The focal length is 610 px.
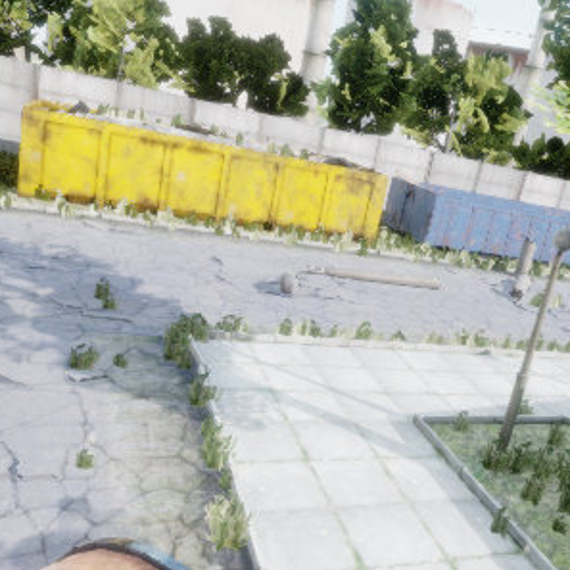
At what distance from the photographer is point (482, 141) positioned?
1307 inches

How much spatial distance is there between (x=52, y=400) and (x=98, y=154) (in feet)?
42.8

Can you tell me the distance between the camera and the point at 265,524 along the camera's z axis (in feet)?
21.5

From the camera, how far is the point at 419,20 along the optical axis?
58032mm

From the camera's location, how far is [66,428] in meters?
7.87

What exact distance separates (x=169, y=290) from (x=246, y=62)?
23995 mm

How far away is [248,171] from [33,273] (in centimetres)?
952

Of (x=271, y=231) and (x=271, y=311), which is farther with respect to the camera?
(x=271, y=231)

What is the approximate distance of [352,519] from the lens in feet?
22.3

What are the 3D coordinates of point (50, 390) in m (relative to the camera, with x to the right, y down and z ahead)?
(-3.02, 1.42, 8.75)

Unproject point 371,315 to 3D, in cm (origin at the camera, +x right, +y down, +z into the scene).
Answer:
(211, 74, 1440)

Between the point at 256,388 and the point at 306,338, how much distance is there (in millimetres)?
2385

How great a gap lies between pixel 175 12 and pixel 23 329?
4897 centimetres

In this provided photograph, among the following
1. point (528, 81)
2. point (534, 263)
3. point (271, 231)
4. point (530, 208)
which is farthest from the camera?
point (528, 81)

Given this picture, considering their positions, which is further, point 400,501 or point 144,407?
point 144,407

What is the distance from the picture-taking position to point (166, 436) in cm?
799

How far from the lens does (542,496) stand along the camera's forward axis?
25.4 ft

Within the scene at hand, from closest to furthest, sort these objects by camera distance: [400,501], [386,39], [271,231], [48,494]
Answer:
[48,494] → [400,501] → [271,231] → [386,39]

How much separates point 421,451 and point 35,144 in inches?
619

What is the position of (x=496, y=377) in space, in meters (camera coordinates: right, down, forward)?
(4.27, 1.86, 11.78)

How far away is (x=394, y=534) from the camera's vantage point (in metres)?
6.61

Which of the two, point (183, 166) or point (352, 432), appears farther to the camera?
point (183, 166)

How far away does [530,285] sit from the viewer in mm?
21240
